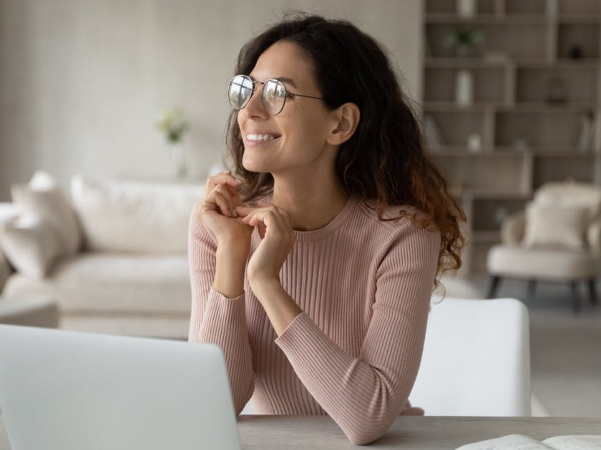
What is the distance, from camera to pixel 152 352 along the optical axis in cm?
85

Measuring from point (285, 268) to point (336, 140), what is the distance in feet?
0.75

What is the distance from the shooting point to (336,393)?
1.20 m

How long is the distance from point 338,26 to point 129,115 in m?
5.63

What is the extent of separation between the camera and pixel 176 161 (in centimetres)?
692

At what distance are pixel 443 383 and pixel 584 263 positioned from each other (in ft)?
14.9

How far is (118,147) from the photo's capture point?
22.6 feet

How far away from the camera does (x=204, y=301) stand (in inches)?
57.6

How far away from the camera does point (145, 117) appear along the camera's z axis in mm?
6886

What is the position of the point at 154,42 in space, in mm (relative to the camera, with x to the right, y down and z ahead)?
(-1130, -1411, 6844)

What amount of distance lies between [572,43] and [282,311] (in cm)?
667

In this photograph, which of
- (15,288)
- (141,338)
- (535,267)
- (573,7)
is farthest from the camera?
(573,7)

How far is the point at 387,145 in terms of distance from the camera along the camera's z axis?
1489mm

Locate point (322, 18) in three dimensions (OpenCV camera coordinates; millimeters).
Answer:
(36, -341, 1462)

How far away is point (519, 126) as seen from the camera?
746 centimetres

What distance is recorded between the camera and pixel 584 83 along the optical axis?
7392 mm

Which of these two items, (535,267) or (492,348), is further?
(535,267)

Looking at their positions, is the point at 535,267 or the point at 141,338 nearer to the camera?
the point at 141,338

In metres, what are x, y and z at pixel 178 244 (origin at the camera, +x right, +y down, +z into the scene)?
(-0.70, 0.11, 5.07)

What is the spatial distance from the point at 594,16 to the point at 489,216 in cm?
181

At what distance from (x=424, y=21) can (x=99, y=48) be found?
2.61 metres

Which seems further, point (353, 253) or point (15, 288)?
point (15, 288)

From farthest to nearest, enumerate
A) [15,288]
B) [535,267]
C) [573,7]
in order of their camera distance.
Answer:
[573,7] > [535,267] > [15,288]
